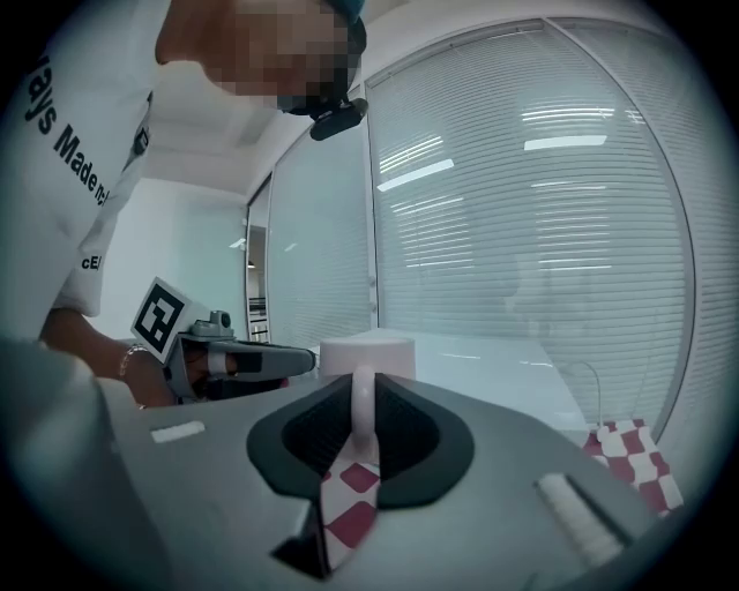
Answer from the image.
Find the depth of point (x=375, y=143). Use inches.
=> 26.1
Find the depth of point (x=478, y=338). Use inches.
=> 17.3
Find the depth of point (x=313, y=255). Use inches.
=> 37.5
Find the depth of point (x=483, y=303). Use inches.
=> 17.4
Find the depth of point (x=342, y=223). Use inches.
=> 30.8
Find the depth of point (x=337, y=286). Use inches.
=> 31.6
